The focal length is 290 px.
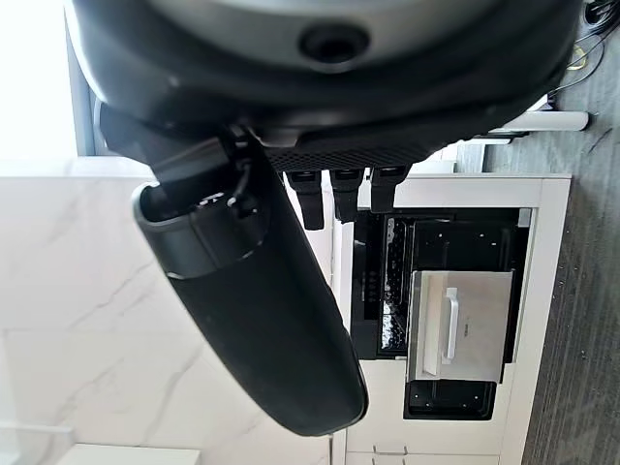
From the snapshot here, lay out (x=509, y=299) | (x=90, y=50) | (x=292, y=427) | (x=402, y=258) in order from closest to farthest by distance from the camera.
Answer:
(x=90, y=50), (x=292, y=427), (x=509, y=299), (x=402, y=258)

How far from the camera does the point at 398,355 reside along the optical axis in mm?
1047

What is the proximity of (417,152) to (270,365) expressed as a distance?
6.4cm

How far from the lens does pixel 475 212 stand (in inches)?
37.61

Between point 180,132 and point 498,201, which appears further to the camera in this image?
point 498,201

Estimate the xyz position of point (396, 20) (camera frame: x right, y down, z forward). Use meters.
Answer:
(0.012, -0.032, 0.042)

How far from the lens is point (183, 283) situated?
64mm

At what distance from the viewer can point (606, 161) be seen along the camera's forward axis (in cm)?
83.8

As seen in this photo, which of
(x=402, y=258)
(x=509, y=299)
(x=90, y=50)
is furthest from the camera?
(x=402, y=258)

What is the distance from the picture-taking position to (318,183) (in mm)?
126

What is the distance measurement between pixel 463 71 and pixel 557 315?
1273 millimetres

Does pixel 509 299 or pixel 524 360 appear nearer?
pixel 509 299

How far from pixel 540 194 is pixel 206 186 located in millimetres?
1173

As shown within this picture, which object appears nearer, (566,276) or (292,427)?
(292,427)

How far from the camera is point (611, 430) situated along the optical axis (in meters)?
0.81

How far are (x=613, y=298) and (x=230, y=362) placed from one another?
1.17 m

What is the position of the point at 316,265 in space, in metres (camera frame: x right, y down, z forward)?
(0.002, 0.006, 0.077)

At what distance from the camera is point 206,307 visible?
0.07m

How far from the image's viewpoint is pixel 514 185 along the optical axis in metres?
0.94

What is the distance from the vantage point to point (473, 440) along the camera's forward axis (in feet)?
3.57

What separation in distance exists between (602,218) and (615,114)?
0.970 feet

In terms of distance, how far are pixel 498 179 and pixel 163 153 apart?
43.34 inches

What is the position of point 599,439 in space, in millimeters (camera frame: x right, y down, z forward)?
(859, 584, 838)
